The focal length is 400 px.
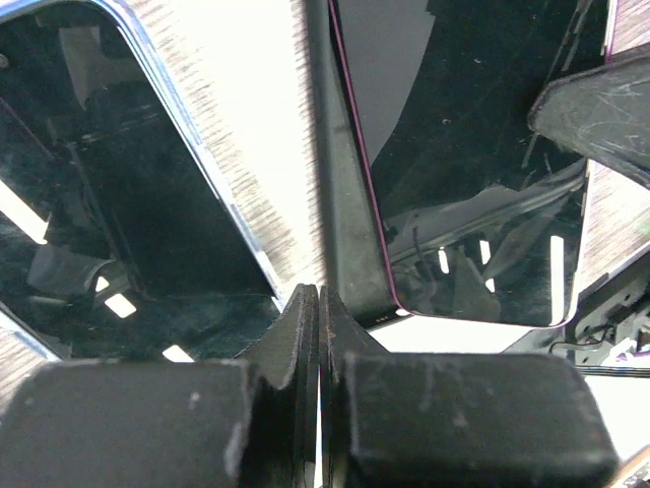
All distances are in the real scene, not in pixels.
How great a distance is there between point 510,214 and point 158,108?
0.12 meters

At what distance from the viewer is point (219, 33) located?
0.11m

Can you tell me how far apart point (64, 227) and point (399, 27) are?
0.373 feet

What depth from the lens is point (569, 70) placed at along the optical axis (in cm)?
10.6

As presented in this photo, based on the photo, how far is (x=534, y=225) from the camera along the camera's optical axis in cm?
14.3

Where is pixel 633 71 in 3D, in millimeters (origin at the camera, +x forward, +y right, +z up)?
(92, 72, 41)

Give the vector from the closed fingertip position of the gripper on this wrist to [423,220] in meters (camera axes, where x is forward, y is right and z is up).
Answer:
(0.007, 0.041, 0.028)

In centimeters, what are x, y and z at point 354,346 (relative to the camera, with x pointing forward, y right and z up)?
(8.9, 0.6, -2.2)

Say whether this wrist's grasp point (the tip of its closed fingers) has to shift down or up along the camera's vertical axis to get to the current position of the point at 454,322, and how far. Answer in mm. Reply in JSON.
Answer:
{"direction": "down", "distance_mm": 25}

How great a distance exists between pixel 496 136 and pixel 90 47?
0.12 m

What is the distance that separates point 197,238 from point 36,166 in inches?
1.82

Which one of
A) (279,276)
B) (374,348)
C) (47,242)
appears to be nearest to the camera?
(374,348)

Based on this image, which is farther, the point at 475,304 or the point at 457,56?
the point at 475,304

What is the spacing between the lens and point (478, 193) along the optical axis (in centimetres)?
14.3

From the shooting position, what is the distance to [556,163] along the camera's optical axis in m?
0.13

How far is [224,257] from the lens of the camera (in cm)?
13.5

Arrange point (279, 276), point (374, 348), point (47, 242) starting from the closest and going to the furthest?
1. point (374, 348)
2. point (47, 242)
3. point (279, 276)

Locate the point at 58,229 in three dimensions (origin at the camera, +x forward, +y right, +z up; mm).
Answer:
(109, -74, 5)

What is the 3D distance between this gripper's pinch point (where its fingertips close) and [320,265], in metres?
0.02

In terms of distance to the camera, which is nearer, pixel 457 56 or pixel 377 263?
pixel 457 56

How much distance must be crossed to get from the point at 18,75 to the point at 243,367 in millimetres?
99

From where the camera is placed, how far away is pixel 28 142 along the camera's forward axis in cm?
9.7

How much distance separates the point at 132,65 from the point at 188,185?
3.4cm

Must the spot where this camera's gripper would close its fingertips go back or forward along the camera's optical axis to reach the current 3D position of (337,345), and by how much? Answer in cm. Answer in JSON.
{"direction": "back", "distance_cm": 6.0}

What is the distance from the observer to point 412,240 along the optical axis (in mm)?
164

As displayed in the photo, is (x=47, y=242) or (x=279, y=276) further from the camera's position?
(x=279, y=276)

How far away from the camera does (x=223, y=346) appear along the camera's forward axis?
0.15 meters
